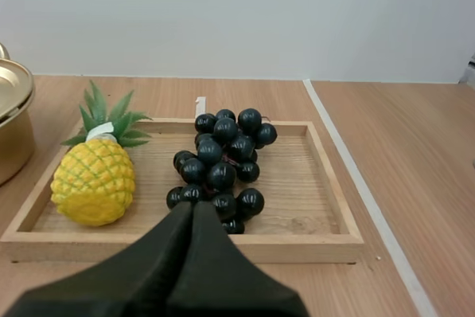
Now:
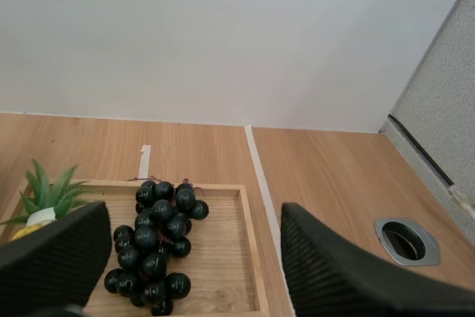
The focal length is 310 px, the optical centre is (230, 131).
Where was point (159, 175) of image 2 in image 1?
hidden
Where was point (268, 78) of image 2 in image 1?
[327, 20]
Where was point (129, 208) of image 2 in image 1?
[187, 144]
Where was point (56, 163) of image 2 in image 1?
hidden
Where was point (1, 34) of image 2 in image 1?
out of view
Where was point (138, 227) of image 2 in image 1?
[200, 144]
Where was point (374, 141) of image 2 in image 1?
[455, 90]
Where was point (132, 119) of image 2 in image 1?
[185, 76]
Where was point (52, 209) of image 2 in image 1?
[110, 123]
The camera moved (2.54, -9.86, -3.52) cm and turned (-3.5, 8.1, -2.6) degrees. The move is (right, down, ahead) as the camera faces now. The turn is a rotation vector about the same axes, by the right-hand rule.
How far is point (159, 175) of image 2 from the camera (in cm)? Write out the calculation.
In image 1: hidden, so can't triangulate
Estimated depth ~ 41.7 cm
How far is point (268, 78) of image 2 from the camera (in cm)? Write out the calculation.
In image 1: (327, 20)
Lens distortion: small
Without the rotation = (327, 20) rotated by (3.5, -8.1, 2.6) degrees = (288, 6)
Parallax in y = 6 - 78 = -72 px
Pixels from centre = 6 - 131 = -125 px
Depth = (focal length * move down - pixels from centre * move ahead) / parallax = (310 * (-9.86) - (-125) * (-3.52)) / (-72) = (-3056.6 - 440) / (-72) = -3496.6 / (-72) = 48.6 cm
